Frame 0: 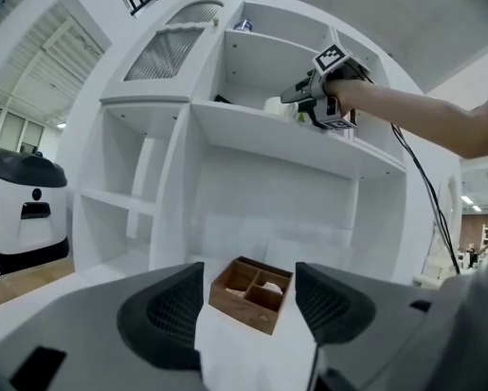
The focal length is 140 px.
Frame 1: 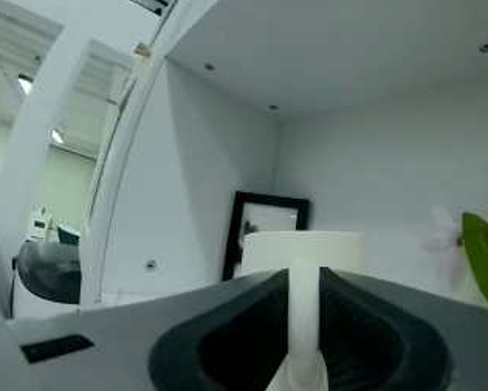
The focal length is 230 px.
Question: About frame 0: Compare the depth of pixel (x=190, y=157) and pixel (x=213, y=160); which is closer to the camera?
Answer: pixel (x=190, y=157)

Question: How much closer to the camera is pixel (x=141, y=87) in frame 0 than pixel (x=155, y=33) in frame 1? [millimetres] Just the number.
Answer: 236

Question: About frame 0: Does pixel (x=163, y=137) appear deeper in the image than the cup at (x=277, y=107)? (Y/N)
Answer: Y

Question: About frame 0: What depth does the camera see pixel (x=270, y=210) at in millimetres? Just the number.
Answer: 562

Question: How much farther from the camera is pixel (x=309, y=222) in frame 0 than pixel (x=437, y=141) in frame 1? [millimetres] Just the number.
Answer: 360

